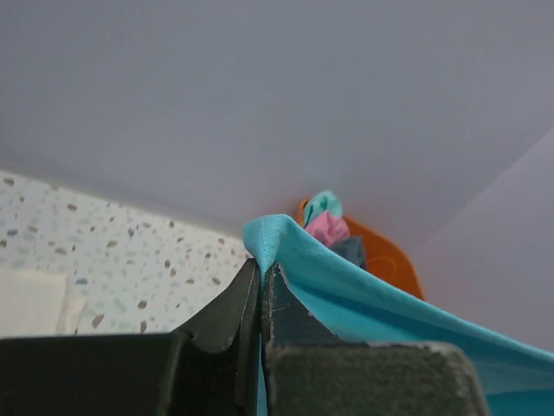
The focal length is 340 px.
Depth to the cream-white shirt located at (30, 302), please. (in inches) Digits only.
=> 18.8
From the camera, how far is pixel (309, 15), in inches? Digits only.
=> 23.2
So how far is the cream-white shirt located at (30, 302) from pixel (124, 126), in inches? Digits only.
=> 14.0
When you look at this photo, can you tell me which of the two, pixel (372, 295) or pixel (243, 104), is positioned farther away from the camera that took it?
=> pixel (243, 104)
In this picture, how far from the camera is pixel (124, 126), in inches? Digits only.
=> 26.3
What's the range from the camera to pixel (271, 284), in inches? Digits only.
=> 4.3
